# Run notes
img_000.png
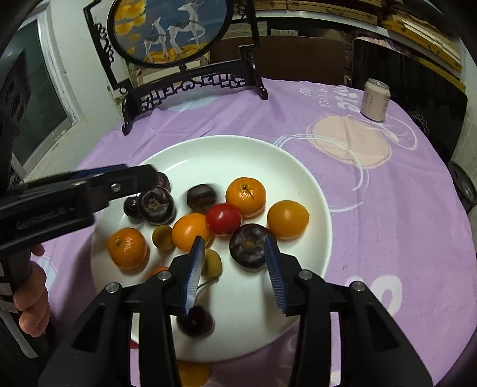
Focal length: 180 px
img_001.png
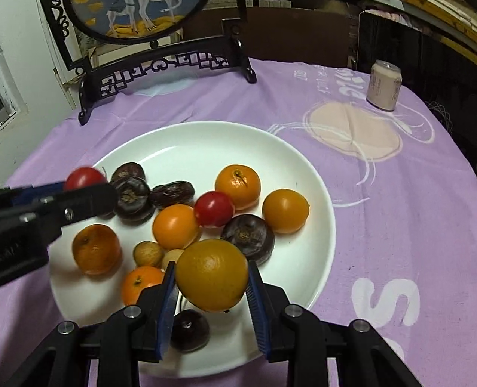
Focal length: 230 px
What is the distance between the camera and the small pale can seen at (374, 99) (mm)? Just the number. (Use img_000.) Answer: 268
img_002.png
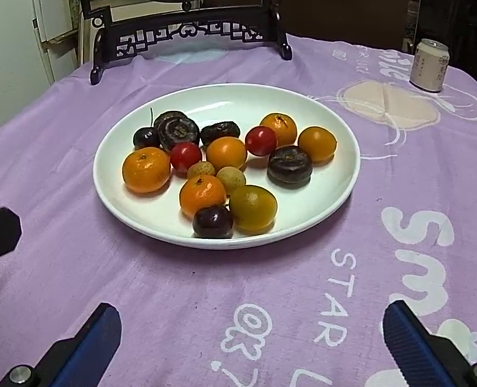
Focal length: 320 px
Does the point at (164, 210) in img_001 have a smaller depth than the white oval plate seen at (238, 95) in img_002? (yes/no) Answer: yes
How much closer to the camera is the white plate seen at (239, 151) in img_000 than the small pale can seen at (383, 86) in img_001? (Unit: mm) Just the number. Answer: 95
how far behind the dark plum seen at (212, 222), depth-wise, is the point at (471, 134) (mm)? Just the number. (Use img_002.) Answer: 141
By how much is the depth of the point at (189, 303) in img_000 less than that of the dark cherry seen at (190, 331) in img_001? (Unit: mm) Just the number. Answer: 50
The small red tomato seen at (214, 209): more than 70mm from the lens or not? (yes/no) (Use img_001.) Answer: yes
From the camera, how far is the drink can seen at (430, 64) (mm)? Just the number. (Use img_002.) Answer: 461
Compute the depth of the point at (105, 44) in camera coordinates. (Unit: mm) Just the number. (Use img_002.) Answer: 564
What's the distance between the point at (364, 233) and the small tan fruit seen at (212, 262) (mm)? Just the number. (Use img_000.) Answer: 161
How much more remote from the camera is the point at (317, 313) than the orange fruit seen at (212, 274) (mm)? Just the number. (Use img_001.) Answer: 57
